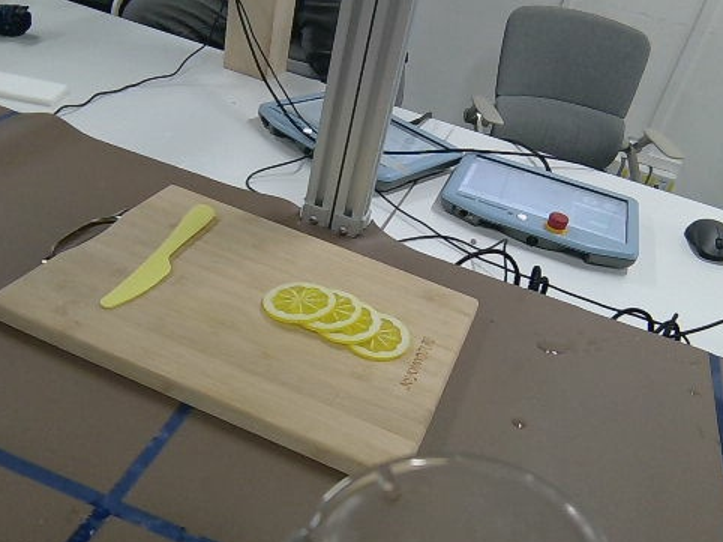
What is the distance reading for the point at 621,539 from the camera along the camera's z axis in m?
0.462

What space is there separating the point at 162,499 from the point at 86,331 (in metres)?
0.149

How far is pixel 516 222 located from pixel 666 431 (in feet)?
1.575

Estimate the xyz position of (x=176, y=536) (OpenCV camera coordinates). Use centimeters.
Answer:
(-10.7, 15.4, 40.2)

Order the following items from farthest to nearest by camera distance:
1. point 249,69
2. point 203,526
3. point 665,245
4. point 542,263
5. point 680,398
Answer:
point 249,69 > point 665,245 > point 542,263 > point 680,398 > point 203,526

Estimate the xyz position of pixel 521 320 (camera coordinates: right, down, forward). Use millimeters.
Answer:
(153, 47, 659)

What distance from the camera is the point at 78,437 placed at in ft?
1.471

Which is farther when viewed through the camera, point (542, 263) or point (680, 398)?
point (542, 263)

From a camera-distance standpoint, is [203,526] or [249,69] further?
[249,69]

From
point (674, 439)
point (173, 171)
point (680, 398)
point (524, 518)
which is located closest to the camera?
point (524, 518)

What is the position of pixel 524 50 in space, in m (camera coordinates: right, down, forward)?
(0.464, -0.628, 1.976)

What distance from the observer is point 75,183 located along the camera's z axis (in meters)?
0.704

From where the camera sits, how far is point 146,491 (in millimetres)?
423

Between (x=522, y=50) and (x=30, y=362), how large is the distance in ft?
5.827

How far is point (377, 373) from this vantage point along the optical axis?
1.735ft

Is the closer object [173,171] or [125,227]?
[125,227]

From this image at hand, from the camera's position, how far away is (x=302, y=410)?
1.580 feet

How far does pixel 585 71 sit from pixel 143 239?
1.727m

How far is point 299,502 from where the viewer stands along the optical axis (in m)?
0.438

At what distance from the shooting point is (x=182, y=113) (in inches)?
45.69

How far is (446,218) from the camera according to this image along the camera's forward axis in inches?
40.34

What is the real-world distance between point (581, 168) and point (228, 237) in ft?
2.703

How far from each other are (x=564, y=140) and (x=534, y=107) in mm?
131
